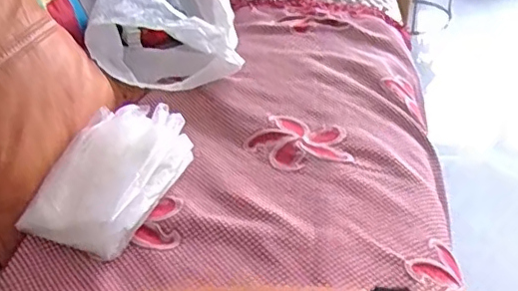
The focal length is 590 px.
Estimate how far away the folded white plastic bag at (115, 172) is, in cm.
79.9
